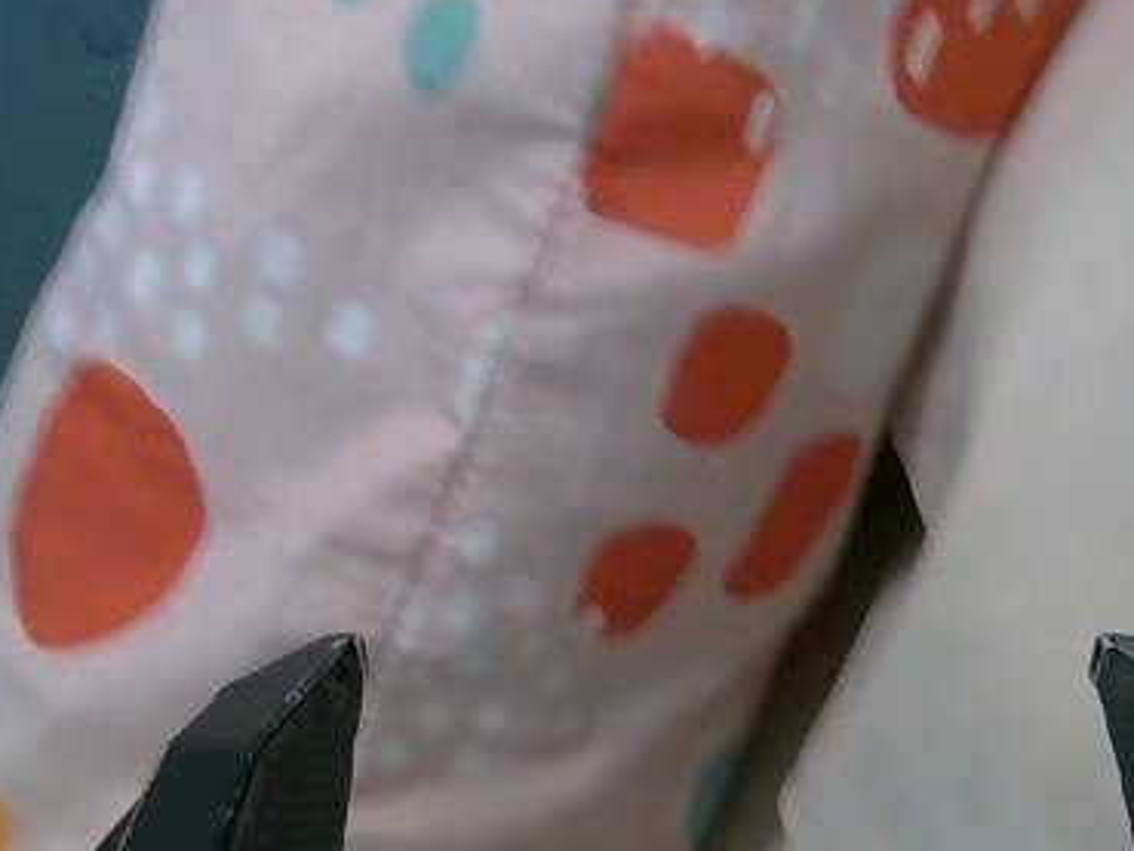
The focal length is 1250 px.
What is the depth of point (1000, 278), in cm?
17.4
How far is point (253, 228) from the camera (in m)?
0.202
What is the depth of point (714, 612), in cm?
21.6
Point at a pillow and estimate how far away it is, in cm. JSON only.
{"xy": [493, 284], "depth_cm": 18.3}
